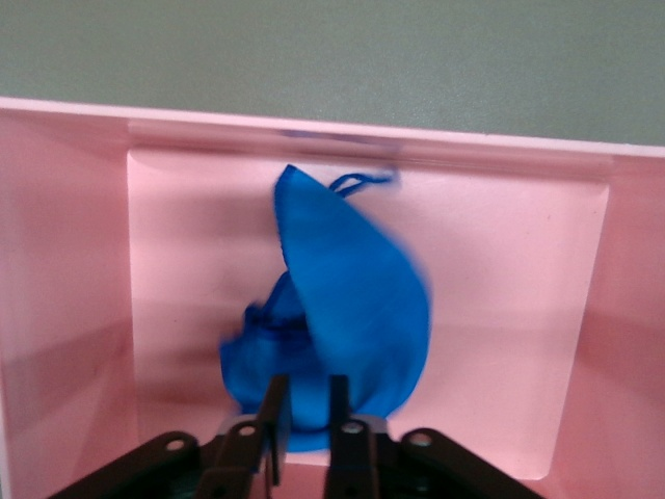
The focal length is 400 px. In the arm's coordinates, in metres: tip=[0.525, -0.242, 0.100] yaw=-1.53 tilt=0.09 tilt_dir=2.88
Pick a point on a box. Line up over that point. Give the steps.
Box: at (139, 246)
Where the gripper would land: (310, 383)
Gap right in the image ≈ -0.116 m
Gap up in the image ≈ 0.044 m
Image right, in the arm's axes = (cos(yaw), sin(yaw)) = (cos(-1.53), sin(-1.53)) = (0.041, -0.999)
Image up, in the arm's axes = (-sin(yaw), cos(yaw)) = (0.999, 0.041)
Move = gap right * image right + gap up * image up = -0.116 * (0.041, -0.999) + 0.044 * (0.999, 0.041) = (0.039, 0.118) m
Goal = tip + move = (0.525, -0.242) + (0.039, 0.118) = (0.564, -0.124) m
Distance to move = sqrt(0.039^2 + 0.118^2) = 0.124 m
Lined up to begin with (within 0.02 m)? 0.124 >= 0.02, so no
